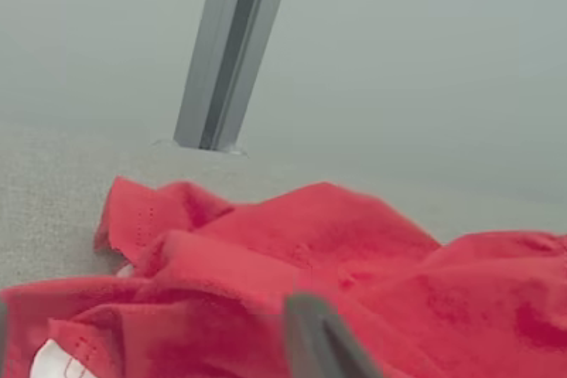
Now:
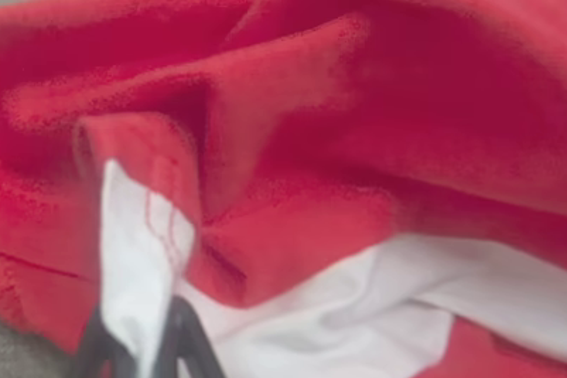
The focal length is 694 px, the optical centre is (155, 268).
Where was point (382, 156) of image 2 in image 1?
[225, 373]
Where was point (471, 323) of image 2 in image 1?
out of view
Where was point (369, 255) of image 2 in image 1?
out of view
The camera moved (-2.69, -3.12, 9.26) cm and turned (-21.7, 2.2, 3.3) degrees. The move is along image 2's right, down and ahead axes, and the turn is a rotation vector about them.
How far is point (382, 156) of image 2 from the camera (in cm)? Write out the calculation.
Same point in image 1: (225, 373)
Lens distortion: small
Corrected for the turn = (225, 373) rotated by (21.7, -2.2, -3.3) degrees = (197, 103)
Parallax in x = 197 - 382 = -185 px
Pixels from centre = 197 - 155 = 42 px
Depth = (focal length * move right - pixels from centre * move ahead) / parallax = (694 * (-2.69) - 42 * 9.26) / (-185) = (-1866.86 - 388.92) / (-185) = -2255.78 / (-185) = 12.2 cm
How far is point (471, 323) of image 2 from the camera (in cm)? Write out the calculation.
Same point in image 1: out of view, so can't triangulate
Estimated depth ~ 14.5 cm
